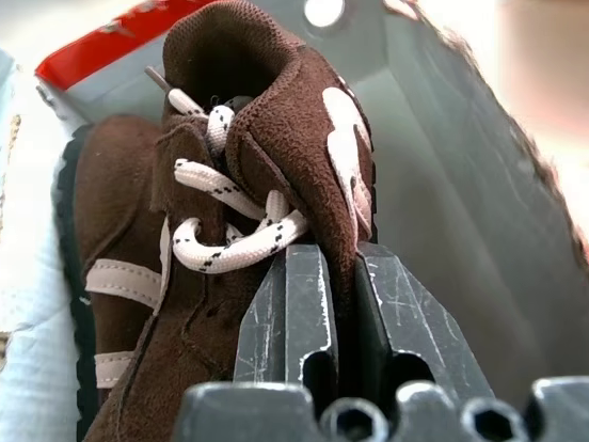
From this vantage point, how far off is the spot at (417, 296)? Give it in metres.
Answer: 0.071
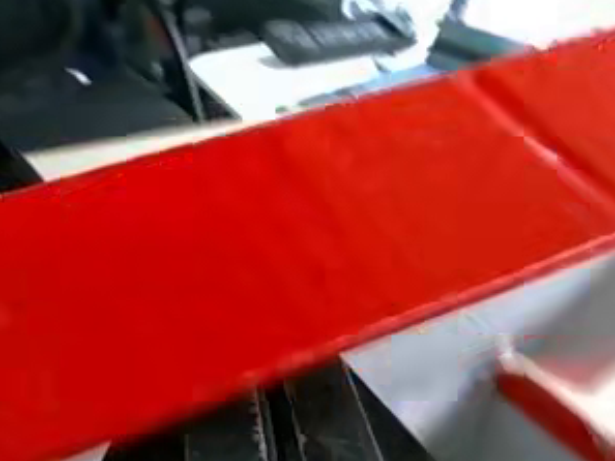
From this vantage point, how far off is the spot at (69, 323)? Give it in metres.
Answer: 0.068
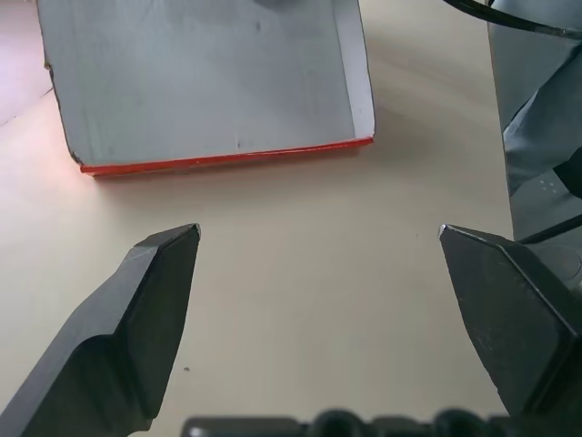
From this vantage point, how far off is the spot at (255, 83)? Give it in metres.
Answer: 0.244
